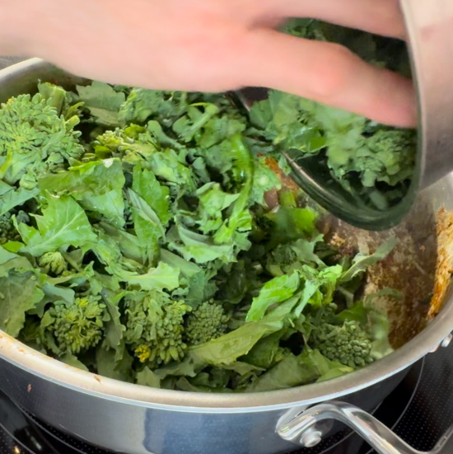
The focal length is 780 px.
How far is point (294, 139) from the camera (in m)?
0.427
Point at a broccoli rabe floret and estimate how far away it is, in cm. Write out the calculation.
Position in the image: (156, 328)
Edge pixels: (148, 293), (164, 363)
Size in the image = √((164 - 148)² + (363 - 293)²) = 72 px
True size ≈ 4.0 cm
Depth = focal length · true size / size in the image = 780 · 4.0 / 72 = 43.3 cm
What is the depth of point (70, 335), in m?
0.426
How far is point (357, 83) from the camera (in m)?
0.326
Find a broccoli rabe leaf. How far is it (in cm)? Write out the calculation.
Position in the image: (232, 344)
Edge pixels: (193, 360), (280, 323)
Size in the image = √((280 - 193)² + (360 - 323)²) = 95 px
True size ≈ 5.3 cm
Depth = focal length · true size / size in the image = 780 · 5.3 / 95 = 43.5 cm
